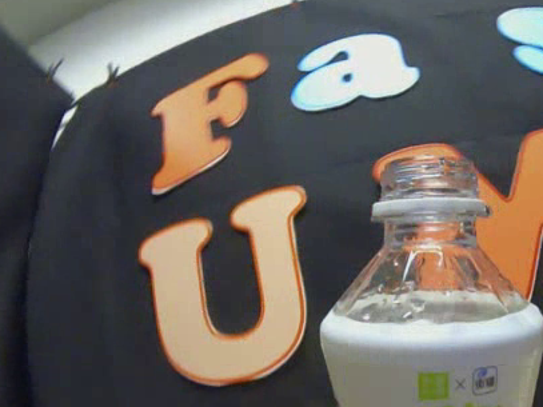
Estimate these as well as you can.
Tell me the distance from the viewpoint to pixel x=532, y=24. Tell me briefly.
Roughly 677 millimeters.
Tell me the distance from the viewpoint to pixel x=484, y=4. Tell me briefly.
Roughly 751 millimeters.
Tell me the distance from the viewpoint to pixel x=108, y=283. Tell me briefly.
Roughly 748 millimeters.
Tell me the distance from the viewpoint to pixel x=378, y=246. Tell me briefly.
Roughly 567 millimeters.
